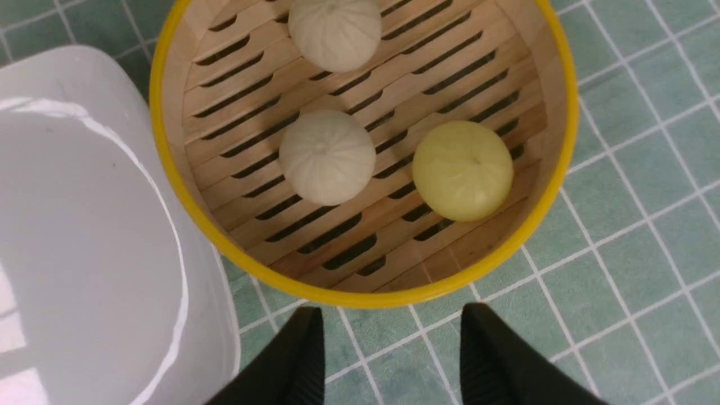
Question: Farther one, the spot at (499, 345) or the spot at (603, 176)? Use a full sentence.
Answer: In this photo, of the spot at (499, 345) and the spot at (603, 176), the more distant one is the spot at (603, 176).

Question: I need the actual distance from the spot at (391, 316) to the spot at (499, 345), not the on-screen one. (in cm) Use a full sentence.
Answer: Measured in 3D, the distance from the spot at (391, 316) to the spot at (499, 345) is 22.7 centimetres.

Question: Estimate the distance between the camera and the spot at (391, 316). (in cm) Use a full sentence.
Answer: Measured from the camera, the spot at (391, 316) is 31.7 centimetres away.

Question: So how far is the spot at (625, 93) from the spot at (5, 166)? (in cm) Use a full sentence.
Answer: distance from the spot at (625, 93) to the spot at (5, 166) is roughly 40.5 centimetres

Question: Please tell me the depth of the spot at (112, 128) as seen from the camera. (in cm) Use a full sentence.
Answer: The spot at (112, 128) lies at roughly 32.0 centimetres from the camera.

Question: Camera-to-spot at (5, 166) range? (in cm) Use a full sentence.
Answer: The z-distance from the camera to the spot at (5, 166) is 31.6 centimetres.

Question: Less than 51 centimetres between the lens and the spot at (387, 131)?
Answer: Yep.

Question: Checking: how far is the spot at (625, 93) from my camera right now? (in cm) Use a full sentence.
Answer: In this image, the depth of the spot at (625, 93) is roughly 35.1 centimetres.

